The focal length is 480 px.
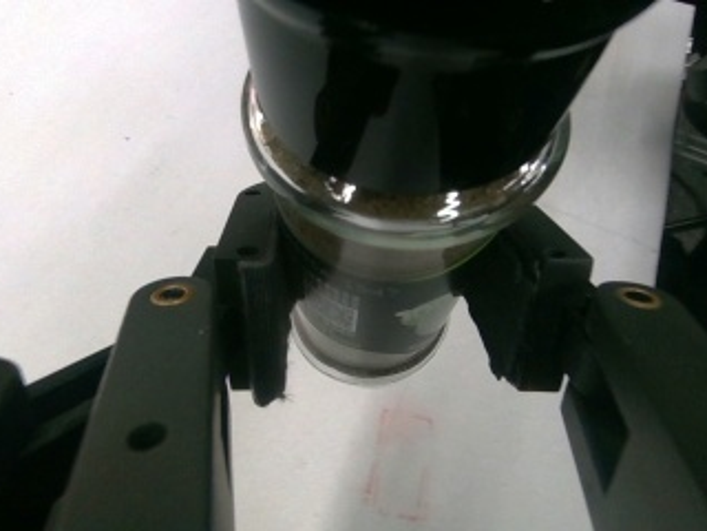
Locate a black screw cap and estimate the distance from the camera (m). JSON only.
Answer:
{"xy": [420, 91], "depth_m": 0.053}

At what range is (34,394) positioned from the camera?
6.7 cm

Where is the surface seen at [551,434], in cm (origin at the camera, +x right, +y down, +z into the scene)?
(9.3, 8.0, 22.7)

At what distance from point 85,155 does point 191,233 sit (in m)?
0.085

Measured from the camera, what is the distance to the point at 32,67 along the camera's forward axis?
303 mm

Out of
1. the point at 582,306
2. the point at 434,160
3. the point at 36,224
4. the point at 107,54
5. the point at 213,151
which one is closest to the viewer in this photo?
the point at 434,160

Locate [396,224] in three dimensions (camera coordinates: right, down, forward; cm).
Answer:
(0.6, -0.6, 7.1)

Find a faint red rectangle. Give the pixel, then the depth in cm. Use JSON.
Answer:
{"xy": [398, 463], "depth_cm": 21.4}

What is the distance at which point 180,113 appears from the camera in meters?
0.297

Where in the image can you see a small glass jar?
(376, 299)

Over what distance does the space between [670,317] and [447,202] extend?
3.9 centimetres

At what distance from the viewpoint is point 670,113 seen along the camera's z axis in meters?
0.337

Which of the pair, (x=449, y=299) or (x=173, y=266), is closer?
(x=449, y=299)

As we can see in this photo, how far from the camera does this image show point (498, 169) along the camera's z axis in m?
0.069

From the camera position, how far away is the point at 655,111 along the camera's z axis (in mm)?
337

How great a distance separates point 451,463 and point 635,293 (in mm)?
160

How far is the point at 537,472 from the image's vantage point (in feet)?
0.717

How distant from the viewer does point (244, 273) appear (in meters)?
0.081

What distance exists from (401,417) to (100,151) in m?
0.227

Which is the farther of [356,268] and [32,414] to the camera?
[356,268]
